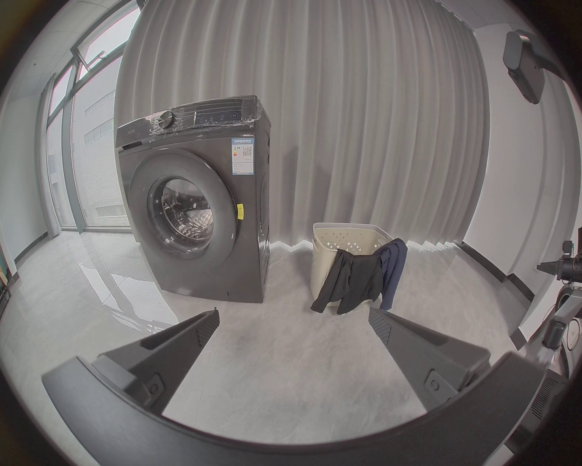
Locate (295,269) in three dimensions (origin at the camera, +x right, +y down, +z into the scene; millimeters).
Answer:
(32, 243, 1016)

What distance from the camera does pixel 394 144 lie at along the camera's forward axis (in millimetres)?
906

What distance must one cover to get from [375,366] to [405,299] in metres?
0.48

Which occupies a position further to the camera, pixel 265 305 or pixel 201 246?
pixel 265 305

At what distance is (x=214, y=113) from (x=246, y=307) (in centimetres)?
81.2

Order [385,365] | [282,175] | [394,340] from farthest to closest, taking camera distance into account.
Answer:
[282,175] → [385,365] → [394,340]

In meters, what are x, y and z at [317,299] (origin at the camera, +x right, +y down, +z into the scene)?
(0.108, 0.272, 0.612)

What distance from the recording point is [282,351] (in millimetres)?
544

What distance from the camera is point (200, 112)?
36.8 cm

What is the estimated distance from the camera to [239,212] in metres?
0.52

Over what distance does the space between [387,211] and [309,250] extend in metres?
0.71

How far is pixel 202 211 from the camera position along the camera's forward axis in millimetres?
571

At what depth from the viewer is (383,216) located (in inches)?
46.37

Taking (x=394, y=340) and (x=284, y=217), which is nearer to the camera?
(x=394, y=340)

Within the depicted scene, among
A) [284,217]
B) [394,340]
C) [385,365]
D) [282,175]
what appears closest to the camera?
[394,340]

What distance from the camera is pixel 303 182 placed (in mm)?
1049

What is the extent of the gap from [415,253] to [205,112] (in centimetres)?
176.0

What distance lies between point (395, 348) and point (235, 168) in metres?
0.53

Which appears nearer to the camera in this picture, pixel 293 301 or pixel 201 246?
pixel 201 246

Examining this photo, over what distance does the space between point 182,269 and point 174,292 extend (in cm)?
22.0

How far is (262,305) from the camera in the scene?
0.75 m

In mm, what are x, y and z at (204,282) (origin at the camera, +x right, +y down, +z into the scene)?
(-407, 239, 674)

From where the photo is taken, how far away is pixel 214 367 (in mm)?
447
